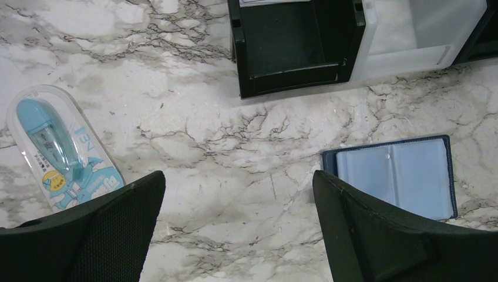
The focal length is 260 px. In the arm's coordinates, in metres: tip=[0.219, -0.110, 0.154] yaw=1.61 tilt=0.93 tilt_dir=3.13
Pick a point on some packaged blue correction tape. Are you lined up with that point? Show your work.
Packaged blue correction tape: pixel (73, 167)
Where the gripper would land if it went straight down: (234, 166)
Error right in the picture ≈ -0.172 m
Error up in the picture ≈ -0.001 m
Picture right, in the arm's axes = (cos(yaw), sin(yaw)) = (cos(1.61), sin(1.61)) = (-0.039, 0.999)
Picture up, in the arm's axes = (-sin(yaw), cos(yaw)) = (-0.999, -0.039)
Move = error right * picture right + error up * picture up = -0.172 * (-0.039, 0.999) + (-0.001) * (-0.999, -0.039) = (0.008, -0.172) m
Goal = tip + move = (0.219, -0.110) + (0.008, -0.172) = (0.227, -0.282) m
Distance to move = sqrt(0.008^2 + (-0.172)^2) = 0.172 m
Lined up (within 0.02 m)? 0.172 >= 0.02, so no
